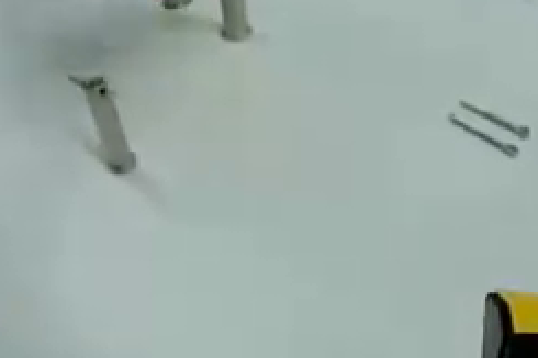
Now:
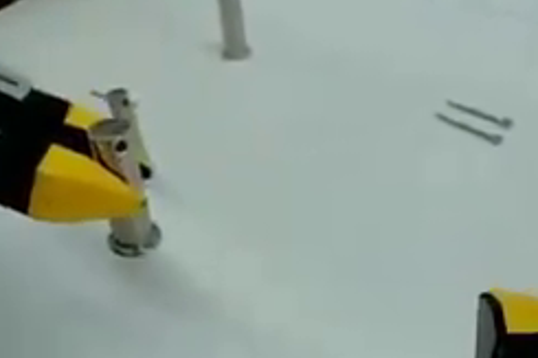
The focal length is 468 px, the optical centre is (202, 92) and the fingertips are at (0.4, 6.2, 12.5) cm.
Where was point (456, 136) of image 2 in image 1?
[469, 142]
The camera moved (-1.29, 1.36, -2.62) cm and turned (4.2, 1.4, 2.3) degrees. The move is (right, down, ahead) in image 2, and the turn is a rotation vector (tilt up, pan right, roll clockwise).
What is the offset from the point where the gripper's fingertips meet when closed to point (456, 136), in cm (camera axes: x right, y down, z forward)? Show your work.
Same point in image 1: (469, 142)
Lens distortion: large, but it mostly cancels out here
Corrected for the turn = (469, 142) rotated by (-4.2, -1.4, -2.3) degrees = (459, 166)
Shift in y = 166 − 136 = 30 px
Pixels from centre = 166 − 92 = 74 px
Depth = (focal length × move down − pixels from centre × move ahead) / shift = (468 × 1.36 − 74 × (-2.62)) / 30 = (636.48 − (-193.88)) / 30 = 830.36 / 30 = 27.7 cm
Right of the camera ≈ 16.8 cm
Down from the camera ≈ 2.9 cm
Offset = (right, down, depth) − fingertips = (16.8, 2.9, 27.7) − (0.4, 6.2, 12.5) = (16.4, -3.3, 15.2) cm
Between the fingers? no
